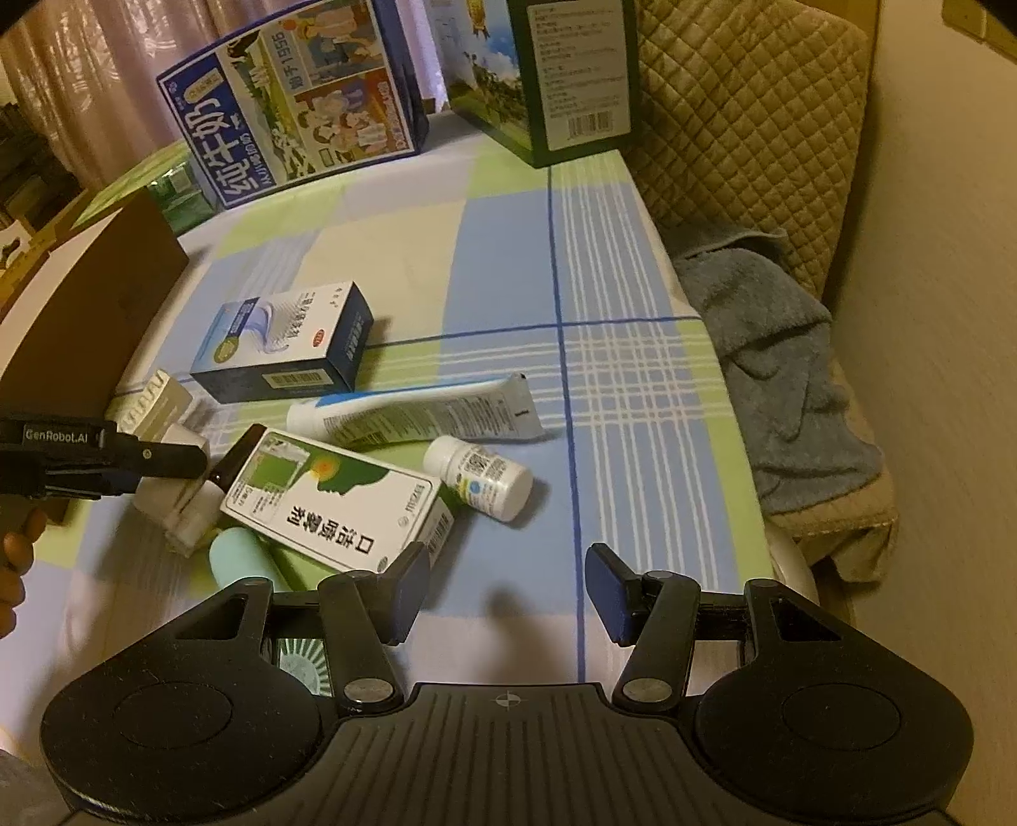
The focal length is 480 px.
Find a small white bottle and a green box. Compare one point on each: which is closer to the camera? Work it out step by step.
Small white bottle: pixel (492, 483), depth ~ 20.9 cm
Green box: pixel (545, 75), depth ~ 32.7 cm
Comparison: 20.9 < 32.7
Closer: small white bottle
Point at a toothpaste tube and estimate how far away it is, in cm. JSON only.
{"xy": [478, 411], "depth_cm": 22.8}
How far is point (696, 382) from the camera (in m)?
0.26
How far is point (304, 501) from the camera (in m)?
0.21
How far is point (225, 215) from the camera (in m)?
0.49
